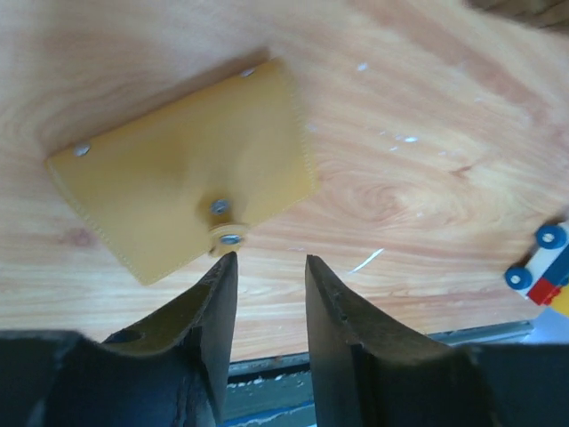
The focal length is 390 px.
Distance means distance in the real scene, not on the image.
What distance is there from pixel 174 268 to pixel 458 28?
0.20 metres

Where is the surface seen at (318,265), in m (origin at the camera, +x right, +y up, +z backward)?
(0.011, -0.017, -0.128)

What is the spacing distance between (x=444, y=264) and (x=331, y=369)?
1.097 ft

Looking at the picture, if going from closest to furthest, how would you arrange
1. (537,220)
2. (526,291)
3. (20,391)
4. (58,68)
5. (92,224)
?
(20,391) → (58,68) → (92,224) → (537,220) → (526,291)

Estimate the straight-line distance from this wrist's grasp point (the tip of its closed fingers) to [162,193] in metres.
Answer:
0.06

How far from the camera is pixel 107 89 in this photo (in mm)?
146

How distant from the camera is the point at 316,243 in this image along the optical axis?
0.26 meters

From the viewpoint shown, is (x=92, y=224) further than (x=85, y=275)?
No

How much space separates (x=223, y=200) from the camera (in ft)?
0.59

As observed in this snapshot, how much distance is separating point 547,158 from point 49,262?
1.283 feet

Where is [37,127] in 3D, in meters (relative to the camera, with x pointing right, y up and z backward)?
(-0.094, 0.033, -0.142)

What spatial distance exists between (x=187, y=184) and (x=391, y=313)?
11.43 inches

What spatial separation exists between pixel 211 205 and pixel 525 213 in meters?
0.35

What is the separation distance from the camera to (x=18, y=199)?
15.5 centimetres

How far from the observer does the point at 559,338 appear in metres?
0.71

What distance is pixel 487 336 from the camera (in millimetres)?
610

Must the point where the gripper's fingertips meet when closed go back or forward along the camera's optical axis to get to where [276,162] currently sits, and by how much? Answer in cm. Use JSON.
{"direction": "forward", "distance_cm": 3.6}

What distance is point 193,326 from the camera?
0.08m

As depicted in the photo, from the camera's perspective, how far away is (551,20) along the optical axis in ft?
0.55

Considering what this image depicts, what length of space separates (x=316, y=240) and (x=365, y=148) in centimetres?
7.0

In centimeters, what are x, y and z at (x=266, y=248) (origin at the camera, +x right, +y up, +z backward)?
(-1.2, -2.2, -24.3)

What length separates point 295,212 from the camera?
0.775ft

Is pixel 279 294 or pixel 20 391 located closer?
pixel 20 391

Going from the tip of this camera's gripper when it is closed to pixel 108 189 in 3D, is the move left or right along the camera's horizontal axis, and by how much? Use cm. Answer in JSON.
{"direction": "left", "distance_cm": 6.6}

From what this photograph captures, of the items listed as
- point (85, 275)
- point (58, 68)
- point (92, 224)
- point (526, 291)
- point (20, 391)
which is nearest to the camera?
point (20, 391)

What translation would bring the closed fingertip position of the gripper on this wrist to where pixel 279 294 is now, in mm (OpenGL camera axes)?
(2, -40, -130)

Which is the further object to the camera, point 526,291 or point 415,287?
point 526,291
